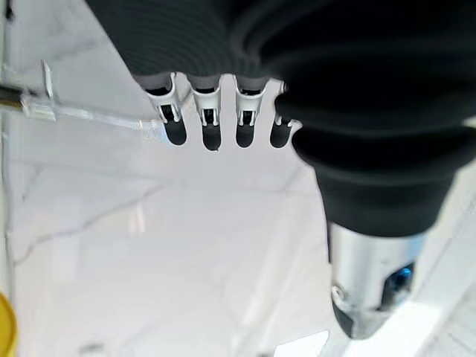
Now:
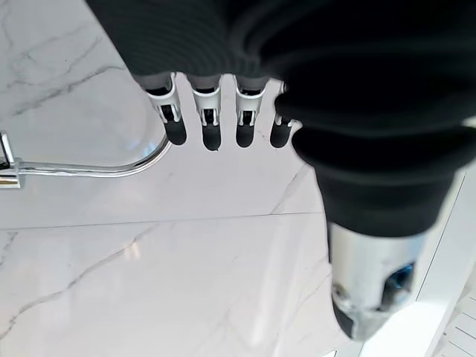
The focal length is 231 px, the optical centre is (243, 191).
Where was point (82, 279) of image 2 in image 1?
[95, 227]
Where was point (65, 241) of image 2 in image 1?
[83, 188]
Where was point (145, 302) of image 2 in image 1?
[149, 259]
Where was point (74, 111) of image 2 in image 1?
[106, 67]
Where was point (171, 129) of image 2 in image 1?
on the gripper
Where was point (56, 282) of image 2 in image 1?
[71, 225]
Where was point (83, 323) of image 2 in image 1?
[91, 268]
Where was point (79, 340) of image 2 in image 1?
[86, 284]
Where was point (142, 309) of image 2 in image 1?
[145, 266]
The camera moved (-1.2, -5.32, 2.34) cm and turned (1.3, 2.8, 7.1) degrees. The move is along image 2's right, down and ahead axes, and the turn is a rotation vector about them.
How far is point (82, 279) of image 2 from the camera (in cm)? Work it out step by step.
In image 1: (95, 227)
Lens distortion: small
With the camera's turn undone = (95, 227) rotated by (-1.3, -2.8, -7.1) degrees = (84, 253)
Shift in y = 253 - 279 = -26 px
Pixels from centre = 253 - 191 = 62 px
Depth = (focal length * move down - pixels from centre * move ahead) / shift = (231 * (-5.32) - 62 * 2.34) / (-26) = (-1228.92 - 145.08) / (-26) = -1374 / (-26) = 52.8 cm
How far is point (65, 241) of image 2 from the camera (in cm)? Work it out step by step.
In image 1: (83, 188)
Lens distortion: small
With the camera's turn undone = (83, 188) rotated by (-1.3, -2.8, -7.1) degrees = (67, 214)
Shift in y = 214 - 241 = -27 px
Pixels from centre = 214 - 191 = 23 px
Depth = (focal length * move down - pixels from centre * move ahead) / shift = (231 * (-5.32) - 23 * 2.34) / (-27) = (-1228.92 - 53.82) / (-27) = -1282.74 / (-27) = 47.5 cm
